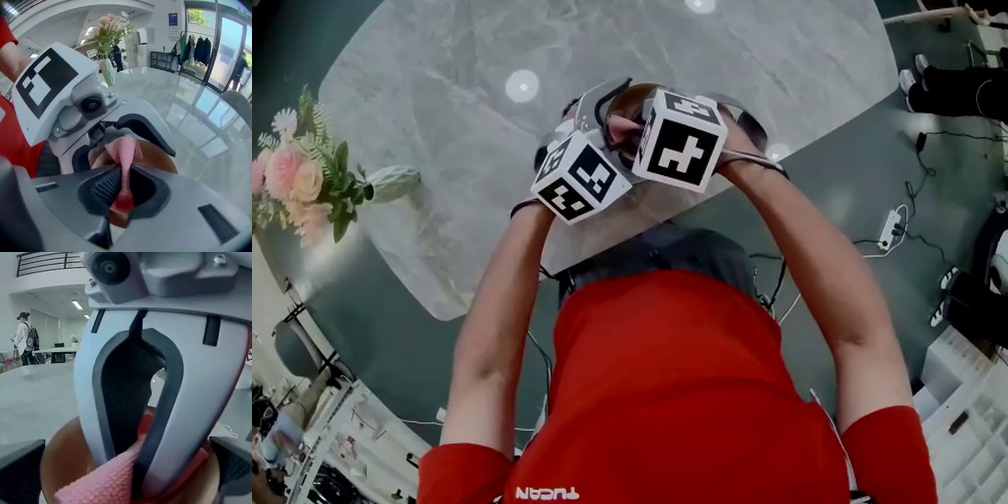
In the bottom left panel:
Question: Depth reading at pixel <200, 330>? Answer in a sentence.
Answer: Pixel <200, 330> sits about 0.063m away.

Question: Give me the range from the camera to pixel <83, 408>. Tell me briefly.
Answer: 0.098m.

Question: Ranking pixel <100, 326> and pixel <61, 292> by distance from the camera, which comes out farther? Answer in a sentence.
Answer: Pixel <61, 292> is farther.

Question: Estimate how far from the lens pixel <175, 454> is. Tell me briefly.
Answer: 0.061m.

